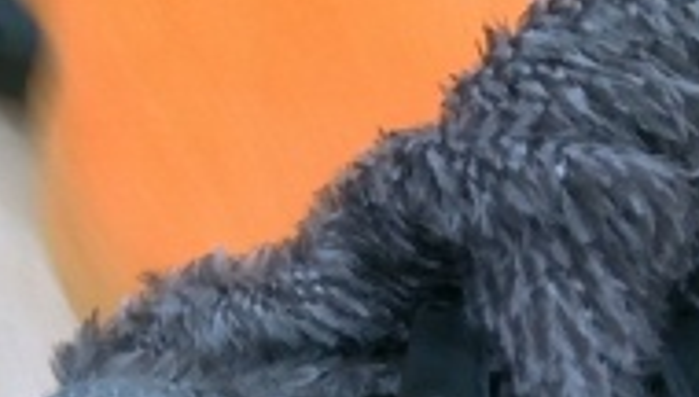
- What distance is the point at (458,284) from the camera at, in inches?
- 3.5 inches from the camera.
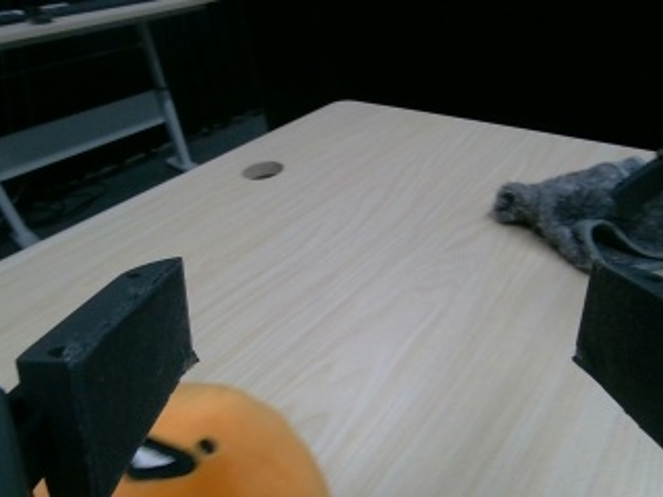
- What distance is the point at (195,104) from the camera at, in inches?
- 94.1 inches from the camera.
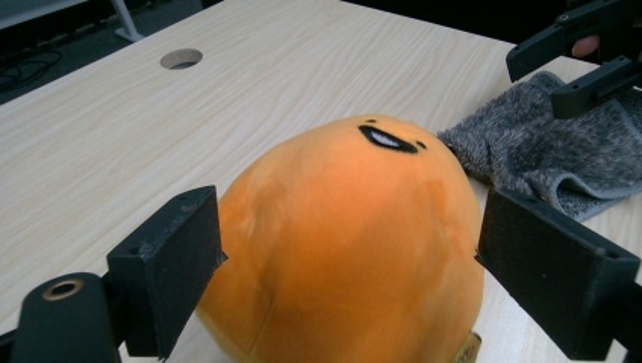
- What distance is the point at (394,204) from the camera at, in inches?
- 4.4 inches from the camera.
